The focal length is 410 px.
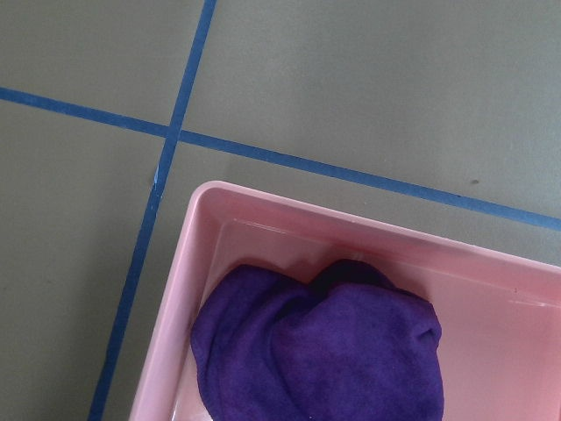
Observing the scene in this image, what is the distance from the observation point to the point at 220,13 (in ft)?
1.171

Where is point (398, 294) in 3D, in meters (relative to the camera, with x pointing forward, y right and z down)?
(0.292, 0.084, 0.061)

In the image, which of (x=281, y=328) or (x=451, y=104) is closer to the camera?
(x=281, y=328)

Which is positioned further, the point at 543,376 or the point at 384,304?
the point at 543,376

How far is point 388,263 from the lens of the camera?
0.333m

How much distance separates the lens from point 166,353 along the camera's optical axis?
24.8cm

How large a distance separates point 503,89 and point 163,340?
35.0cm

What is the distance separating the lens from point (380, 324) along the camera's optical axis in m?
0.287

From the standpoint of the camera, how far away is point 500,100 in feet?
1.191

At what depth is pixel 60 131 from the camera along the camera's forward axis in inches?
13.22

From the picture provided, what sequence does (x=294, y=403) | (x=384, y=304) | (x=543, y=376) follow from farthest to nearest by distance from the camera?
(x=543, y=376), (x=294, y=403), (x=384, y=304)

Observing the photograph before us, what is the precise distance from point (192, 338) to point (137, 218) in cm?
10.7

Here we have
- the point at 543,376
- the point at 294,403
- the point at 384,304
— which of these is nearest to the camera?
the point at 384,304

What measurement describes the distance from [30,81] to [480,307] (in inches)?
16.58

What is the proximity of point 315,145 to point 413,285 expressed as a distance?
0.469ft

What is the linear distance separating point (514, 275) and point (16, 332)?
0.376m

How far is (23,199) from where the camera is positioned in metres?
0.327

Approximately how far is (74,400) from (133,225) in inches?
5.54

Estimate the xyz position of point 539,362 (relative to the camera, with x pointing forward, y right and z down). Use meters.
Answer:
(0.333, 0.213, 0.127)

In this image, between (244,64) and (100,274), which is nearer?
(100,274)

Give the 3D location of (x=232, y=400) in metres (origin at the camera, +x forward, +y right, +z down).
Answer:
(0.299, -0.036, 0.141)

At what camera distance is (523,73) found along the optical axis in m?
0.368

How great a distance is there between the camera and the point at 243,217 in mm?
315
